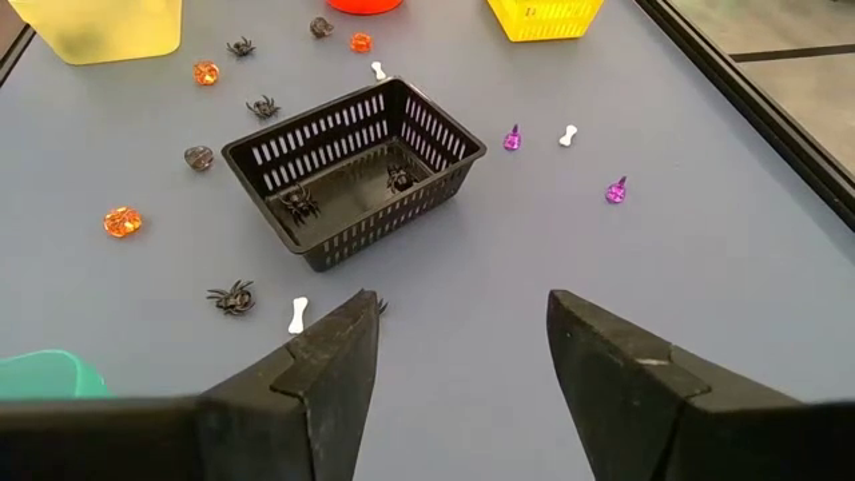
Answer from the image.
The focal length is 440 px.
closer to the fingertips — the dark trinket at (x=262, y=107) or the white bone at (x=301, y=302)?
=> The white bone.
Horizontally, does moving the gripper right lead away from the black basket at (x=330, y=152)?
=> Yes.
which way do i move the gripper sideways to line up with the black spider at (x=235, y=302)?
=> Left.
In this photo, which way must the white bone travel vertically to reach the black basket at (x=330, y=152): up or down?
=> Up.
